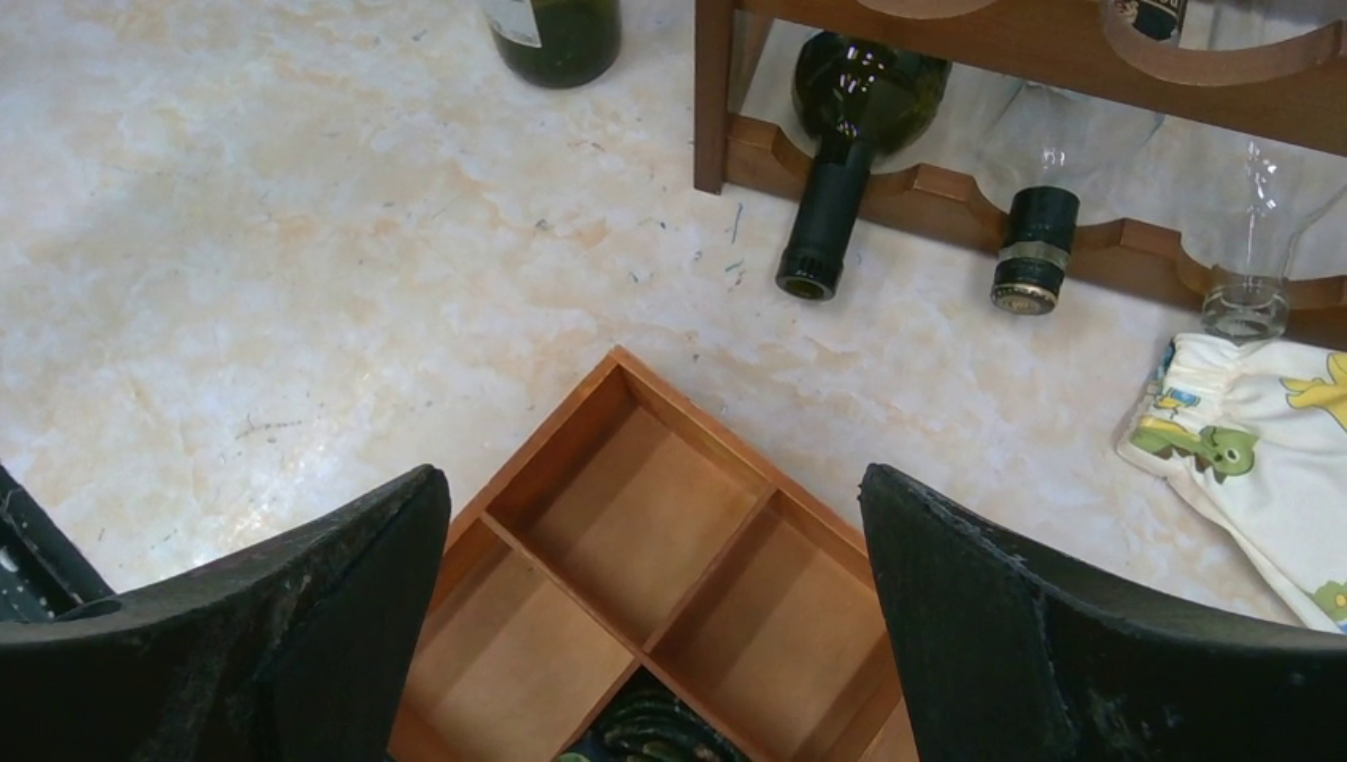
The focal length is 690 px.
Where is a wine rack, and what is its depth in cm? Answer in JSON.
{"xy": [1265, 91], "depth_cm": 22.3}
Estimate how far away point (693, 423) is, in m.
0.29
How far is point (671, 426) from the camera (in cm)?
32.0
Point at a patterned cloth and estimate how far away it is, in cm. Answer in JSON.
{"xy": [1236, 432], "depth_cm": 29.4}
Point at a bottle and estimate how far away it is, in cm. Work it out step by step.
Location: (558, 35)
Opposite edges: (496, 44), (618, 44)
Size in the image = 618 − 496 = 122 px
Real size ≈ 6.7 cm
Distance = focal length × real size ÷ size in the image = 690 × 6.7 ÷ 122 = 37.9 cm
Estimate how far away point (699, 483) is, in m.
0.32
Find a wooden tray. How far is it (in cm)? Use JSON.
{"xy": [642, 554], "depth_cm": 30.8}
